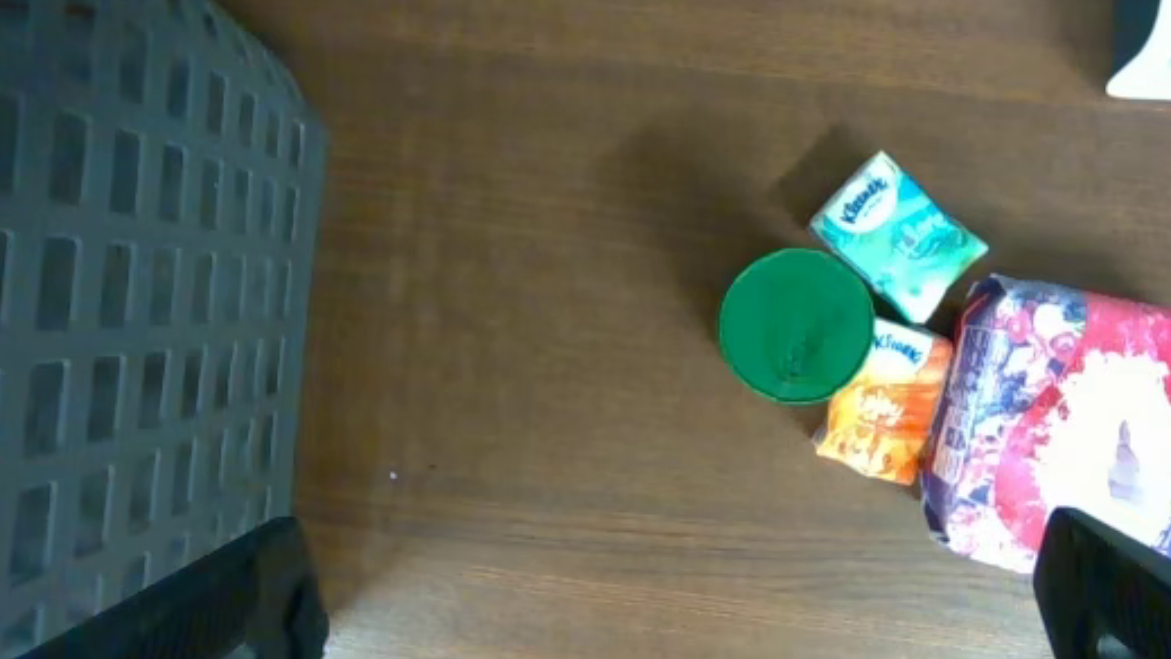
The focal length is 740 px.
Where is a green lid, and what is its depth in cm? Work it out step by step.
Pixel: (797, 312)
Edges: (742, 379), (851, 271)
Size in pixels = √((851 - 742)² + (379 - 271)²) = 153 px
Real size ≈ 6.5 cm
Depth = focal length · real size / size in pixels = 740 · 6.5 / 153 = 31.4 cm
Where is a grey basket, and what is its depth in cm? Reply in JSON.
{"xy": [141, 132], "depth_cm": 24.1}
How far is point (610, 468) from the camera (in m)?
0.40
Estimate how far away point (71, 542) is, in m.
0.23
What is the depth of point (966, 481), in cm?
33.8
